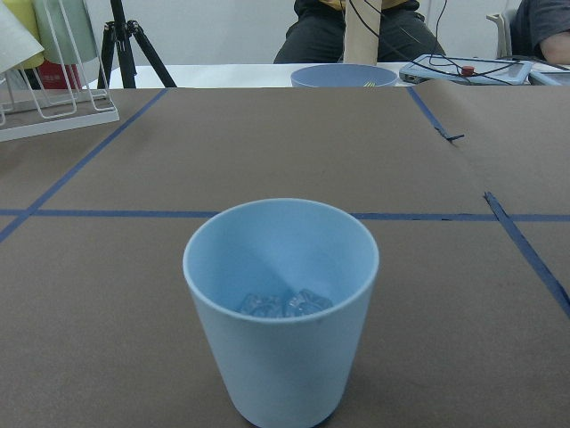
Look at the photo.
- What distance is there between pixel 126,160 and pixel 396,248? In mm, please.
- About 307 mm apart.
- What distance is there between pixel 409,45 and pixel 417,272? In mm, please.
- About 1324 mm apart.
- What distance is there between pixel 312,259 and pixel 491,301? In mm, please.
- About 129 mm apart.
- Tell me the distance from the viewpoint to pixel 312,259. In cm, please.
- About 20.5 cm from the camera.
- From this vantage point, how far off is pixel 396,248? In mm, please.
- Somewhere near 306 mm.
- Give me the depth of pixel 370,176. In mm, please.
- 405 mm.
